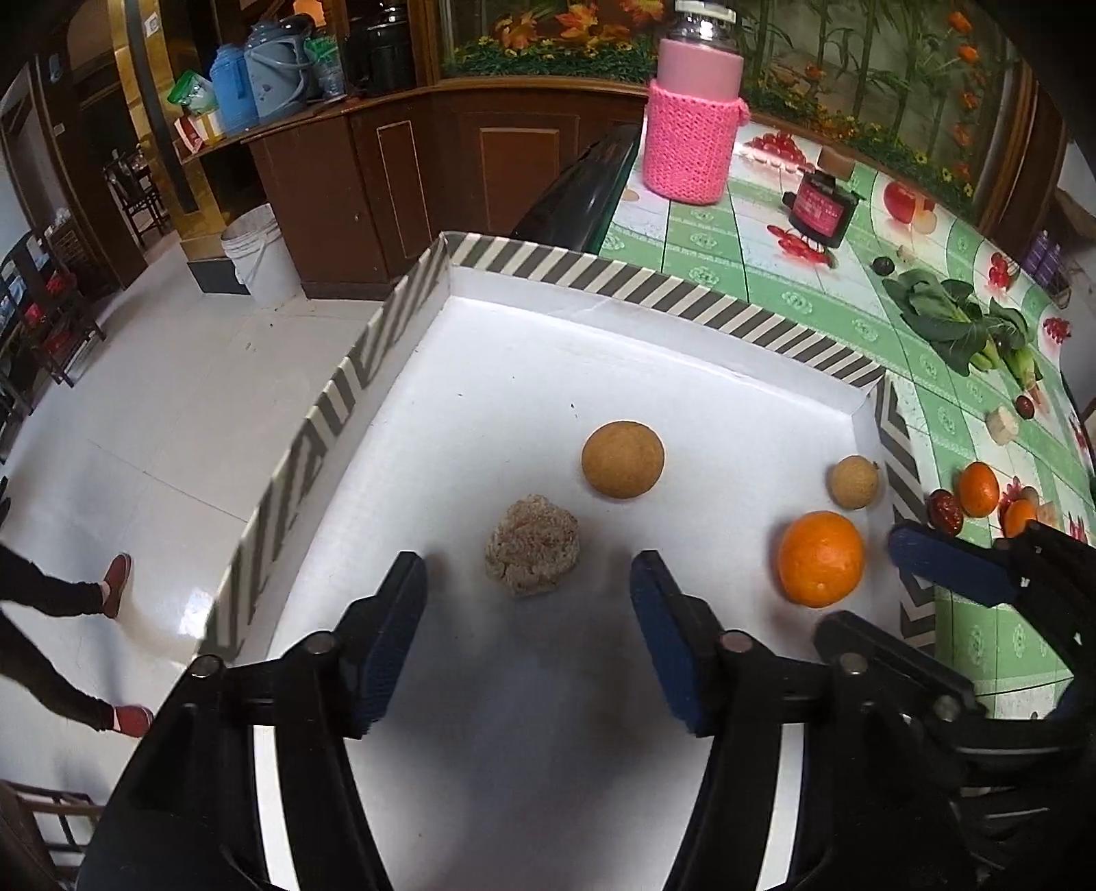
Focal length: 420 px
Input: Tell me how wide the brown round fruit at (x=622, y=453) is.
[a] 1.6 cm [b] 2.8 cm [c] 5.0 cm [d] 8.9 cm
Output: [b]
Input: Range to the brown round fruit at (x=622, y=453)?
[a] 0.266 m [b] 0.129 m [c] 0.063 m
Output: [b]
